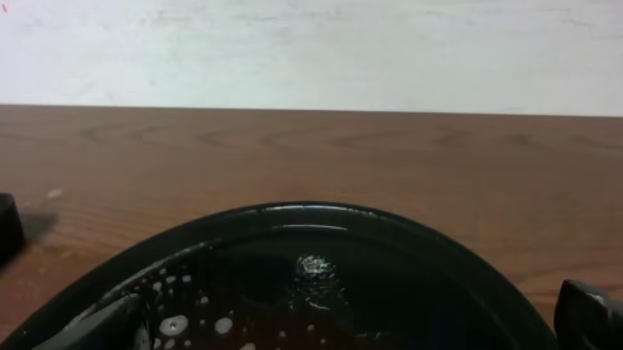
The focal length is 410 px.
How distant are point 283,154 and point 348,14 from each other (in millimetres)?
212

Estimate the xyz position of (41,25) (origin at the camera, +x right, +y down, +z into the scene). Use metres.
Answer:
(-0.420, -0.233, 0.664)

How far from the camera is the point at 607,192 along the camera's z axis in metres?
0.397

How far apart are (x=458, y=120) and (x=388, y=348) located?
39.5cm

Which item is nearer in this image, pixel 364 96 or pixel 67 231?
pixel 67 231

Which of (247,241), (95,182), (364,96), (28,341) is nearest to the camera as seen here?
(28,341)

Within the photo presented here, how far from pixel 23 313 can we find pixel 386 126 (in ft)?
1.457

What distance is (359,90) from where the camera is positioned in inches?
24.25

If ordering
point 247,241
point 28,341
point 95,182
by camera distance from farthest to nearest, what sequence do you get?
point 95,182
point 247,241
point 28,341

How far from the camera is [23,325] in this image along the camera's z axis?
295 mm

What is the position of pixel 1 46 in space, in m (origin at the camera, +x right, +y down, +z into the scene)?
(-0.506, -0.212, 0.704)

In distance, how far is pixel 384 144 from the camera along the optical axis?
1.732 ft

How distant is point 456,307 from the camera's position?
0.287 m

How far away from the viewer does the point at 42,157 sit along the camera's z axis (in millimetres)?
571

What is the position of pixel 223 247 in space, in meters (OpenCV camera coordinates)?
(-0.076, 0.063, 0.365)

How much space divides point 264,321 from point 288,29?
1.357ft

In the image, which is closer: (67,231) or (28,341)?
(28,341)

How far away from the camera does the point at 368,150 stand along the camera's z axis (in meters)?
0.514

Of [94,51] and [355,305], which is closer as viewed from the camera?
[355,305]

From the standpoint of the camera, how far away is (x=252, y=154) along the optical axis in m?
0.528

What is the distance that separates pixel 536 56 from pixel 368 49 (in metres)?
0.230

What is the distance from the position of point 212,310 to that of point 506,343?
0.206 metres

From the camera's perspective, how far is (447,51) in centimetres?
55.9
